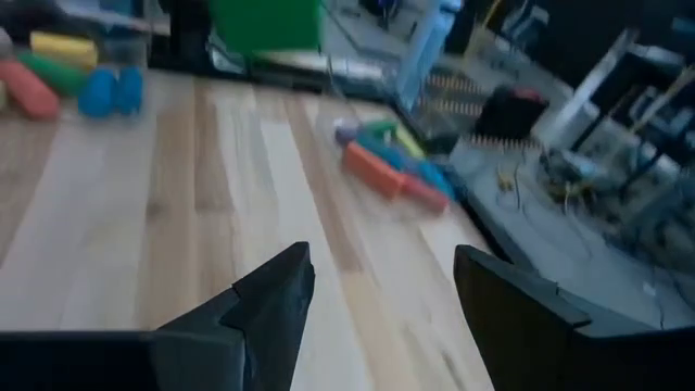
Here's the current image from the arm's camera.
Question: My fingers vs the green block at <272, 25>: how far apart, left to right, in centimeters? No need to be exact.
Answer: Left by 3 centimeters

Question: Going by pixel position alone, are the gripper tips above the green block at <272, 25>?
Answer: No

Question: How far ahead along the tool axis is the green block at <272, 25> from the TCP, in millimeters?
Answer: ~15 millimeters

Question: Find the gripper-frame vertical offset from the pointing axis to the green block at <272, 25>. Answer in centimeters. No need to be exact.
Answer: Up by 7 centimeters

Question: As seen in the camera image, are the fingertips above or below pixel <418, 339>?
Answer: Above

